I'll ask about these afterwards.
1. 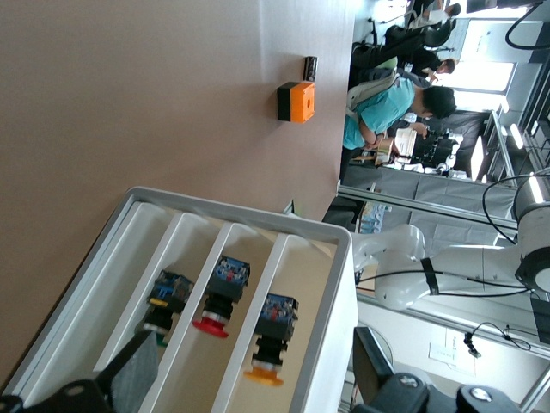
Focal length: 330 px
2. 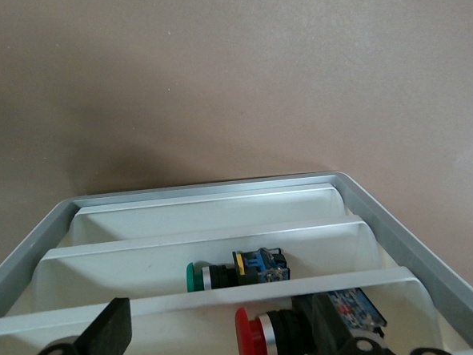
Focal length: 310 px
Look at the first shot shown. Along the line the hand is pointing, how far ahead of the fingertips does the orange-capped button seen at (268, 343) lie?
5.4 in
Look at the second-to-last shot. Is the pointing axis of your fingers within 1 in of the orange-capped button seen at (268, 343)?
no
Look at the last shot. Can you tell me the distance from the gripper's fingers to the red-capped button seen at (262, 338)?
1.1 in
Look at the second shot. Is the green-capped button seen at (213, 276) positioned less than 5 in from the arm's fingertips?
yes
